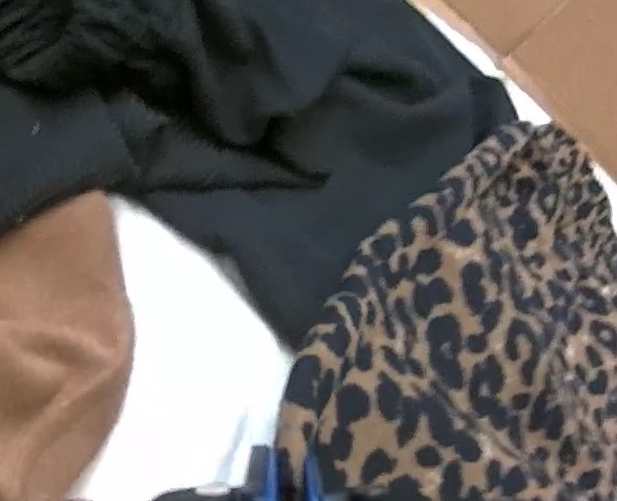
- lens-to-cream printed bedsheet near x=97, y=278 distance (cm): not visible
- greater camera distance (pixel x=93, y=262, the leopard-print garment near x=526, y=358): leopard-print garment near x=526, y=358
